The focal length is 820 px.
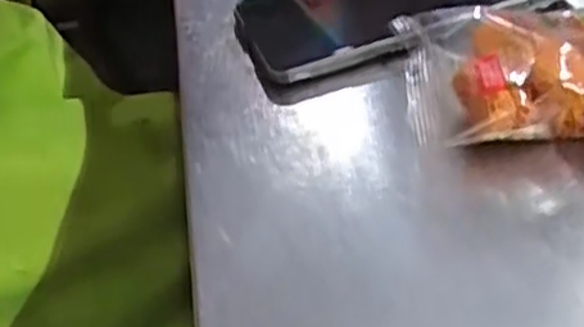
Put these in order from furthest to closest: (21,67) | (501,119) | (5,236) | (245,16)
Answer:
(21,67) → (5,236) → (245,16) → (501,119)

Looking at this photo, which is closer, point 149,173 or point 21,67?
point 149,173

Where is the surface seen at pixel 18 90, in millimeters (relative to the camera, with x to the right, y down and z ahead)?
(-209, -56, 613)

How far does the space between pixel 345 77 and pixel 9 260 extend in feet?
0.884

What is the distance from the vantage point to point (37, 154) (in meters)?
0.563

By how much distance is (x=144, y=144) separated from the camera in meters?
0.550

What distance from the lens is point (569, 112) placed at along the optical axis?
33.6 centimetres

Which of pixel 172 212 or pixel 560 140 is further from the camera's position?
pixel 172 212

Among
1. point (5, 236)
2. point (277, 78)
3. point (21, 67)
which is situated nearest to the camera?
point (277, 78)

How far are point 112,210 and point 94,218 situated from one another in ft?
0.049

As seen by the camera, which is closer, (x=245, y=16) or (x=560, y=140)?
(x=560, y=140)

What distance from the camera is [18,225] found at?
53.0cm

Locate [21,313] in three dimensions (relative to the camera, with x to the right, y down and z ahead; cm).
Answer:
(-19.0, 10.6, 56.2)

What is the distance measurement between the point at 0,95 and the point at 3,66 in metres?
0.033

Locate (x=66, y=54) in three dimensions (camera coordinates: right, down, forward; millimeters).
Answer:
(-208, -101, 739)

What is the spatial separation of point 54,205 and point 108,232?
1.60 inches

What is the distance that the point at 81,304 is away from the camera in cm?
56.3

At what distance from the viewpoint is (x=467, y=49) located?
0.376 meters

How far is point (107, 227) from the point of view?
0.549 metres

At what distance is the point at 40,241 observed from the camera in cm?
52.9

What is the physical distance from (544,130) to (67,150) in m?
0.336

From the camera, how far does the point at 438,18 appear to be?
378 millimetres

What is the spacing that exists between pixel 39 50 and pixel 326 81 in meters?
0.346
